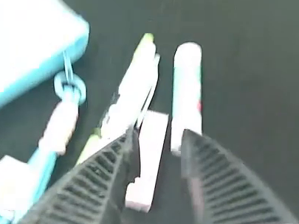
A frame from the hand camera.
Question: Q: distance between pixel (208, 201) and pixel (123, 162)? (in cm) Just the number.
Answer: 3.3

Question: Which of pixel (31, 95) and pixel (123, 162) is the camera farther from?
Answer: pixel (31, 95)

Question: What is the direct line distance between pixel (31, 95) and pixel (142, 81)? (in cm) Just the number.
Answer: 8.0

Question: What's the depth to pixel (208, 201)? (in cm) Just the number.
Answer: 9.6

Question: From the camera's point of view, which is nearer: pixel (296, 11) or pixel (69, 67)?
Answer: pixel (69, 67)

